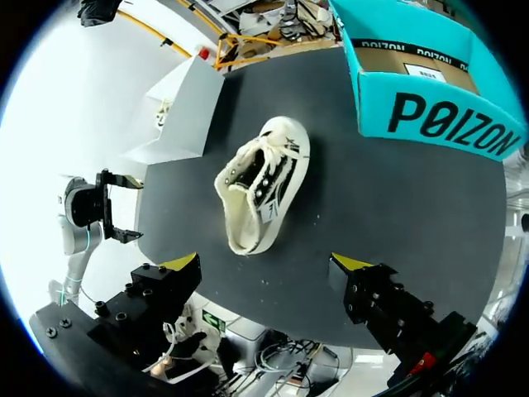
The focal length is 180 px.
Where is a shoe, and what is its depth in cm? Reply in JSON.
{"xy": [258, 185], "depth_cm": 23.6}
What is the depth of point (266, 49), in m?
1.431
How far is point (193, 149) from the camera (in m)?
0.420
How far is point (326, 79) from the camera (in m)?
0.308
